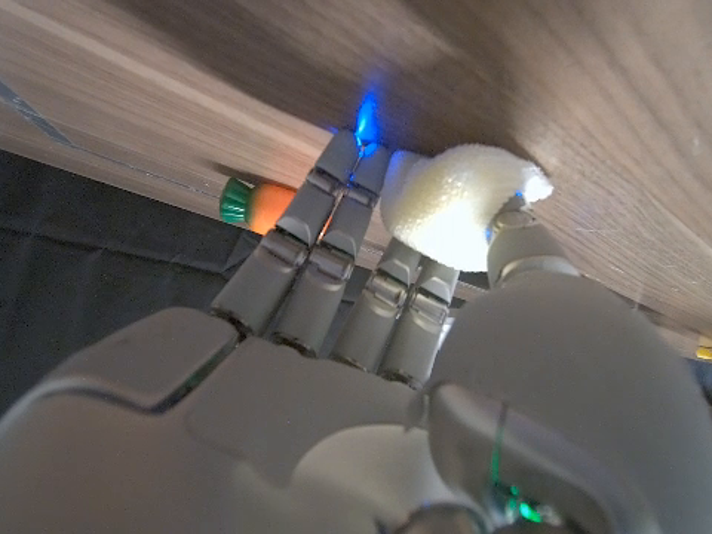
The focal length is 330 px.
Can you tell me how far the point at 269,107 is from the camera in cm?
14.8

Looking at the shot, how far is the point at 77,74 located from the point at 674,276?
364 mm

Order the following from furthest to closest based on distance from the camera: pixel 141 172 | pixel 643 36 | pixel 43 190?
pixel 43 190 → pixel 141 172 → pixel 643 36

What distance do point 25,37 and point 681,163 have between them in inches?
10.22

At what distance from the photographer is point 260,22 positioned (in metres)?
0.10

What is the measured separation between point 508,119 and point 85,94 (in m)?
0.23

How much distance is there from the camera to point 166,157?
0.28m

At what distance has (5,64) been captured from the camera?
0.19 m

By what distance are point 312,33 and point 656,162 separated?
0.12 metres

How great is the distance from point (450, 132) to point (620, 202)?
0.08 metres

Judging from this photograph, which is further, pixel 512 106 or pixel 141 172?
pixel 141 172

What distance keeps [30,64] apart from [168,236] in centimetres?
46.9

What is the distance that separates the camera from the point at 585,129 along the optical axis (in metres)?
0.10

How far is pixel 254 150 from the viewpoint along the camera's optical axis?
0.20m

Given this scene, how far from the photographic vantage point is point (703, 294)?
23.3 cm

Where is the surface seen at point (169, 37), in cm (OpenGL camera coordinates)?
(-6.5, 7.4, -12.1)

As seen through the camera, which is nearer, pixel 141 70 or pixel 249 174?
pixel 141 70

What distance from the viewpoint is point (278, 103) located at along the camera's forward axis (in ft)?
0.47

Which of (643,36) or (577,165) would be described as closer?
(643,36)

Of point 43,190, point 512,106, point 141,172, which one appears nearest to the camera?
point 512,106

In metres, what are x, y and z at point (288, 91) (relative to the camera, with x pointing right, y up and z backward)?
(-0.026, 0.063, -0.130)

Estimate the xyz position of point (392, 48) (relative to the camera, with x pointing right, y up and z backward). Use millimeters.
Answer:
(10, 56, -94)

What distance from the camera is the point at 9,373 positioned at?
539 millimetres
